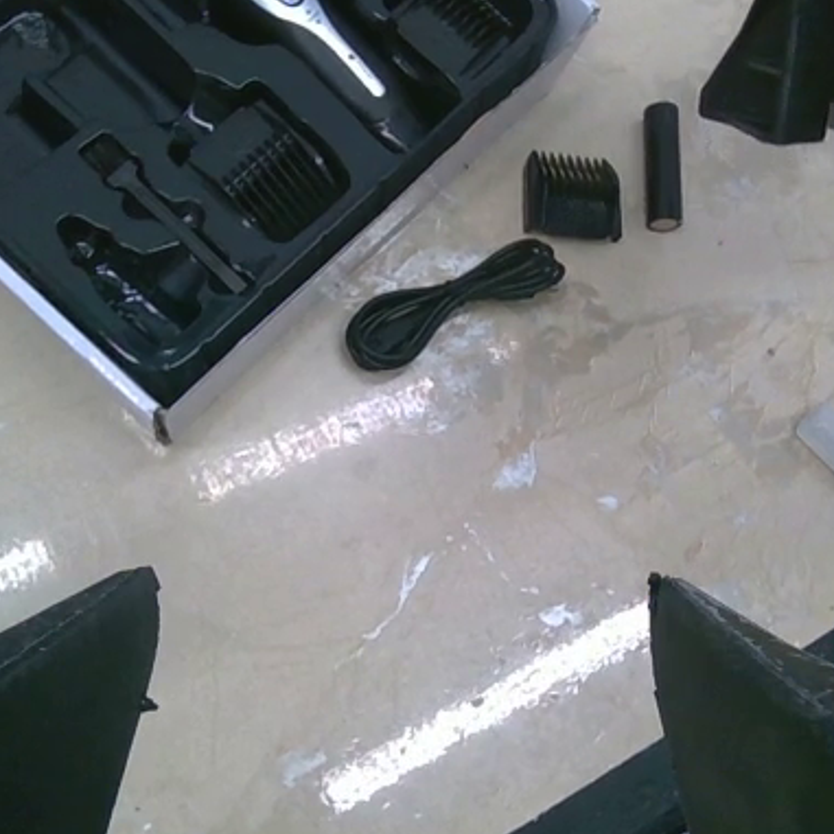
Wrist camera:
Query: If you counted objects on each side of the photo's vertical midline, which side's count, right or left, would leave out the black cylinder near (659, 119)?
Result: left
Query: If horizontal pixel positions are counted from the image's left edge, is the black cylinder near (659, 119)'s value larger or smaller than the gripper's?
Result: larger
